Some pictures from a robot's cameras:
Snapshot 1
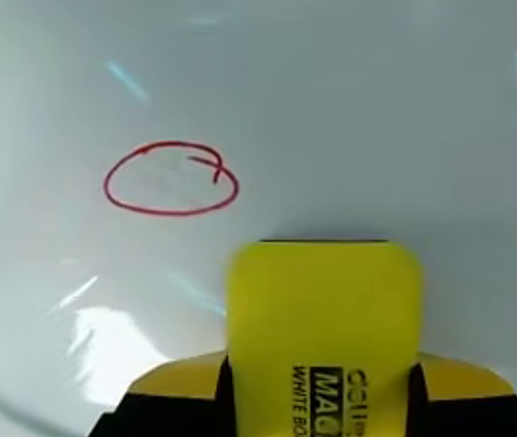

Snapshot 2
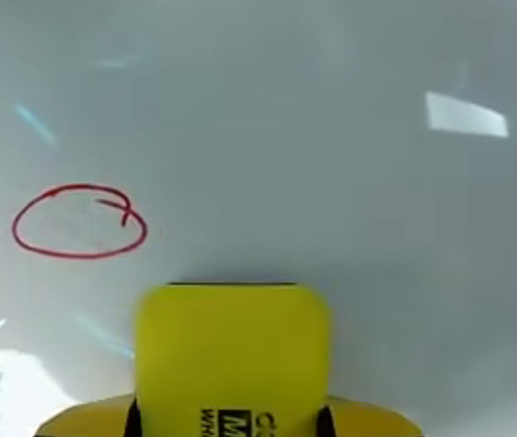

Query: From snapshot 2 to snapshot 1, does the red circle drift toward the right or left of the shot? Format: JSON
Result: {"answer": "right"}
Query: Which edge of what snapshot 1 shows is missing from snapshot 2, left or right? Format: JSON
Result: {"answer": "left"}
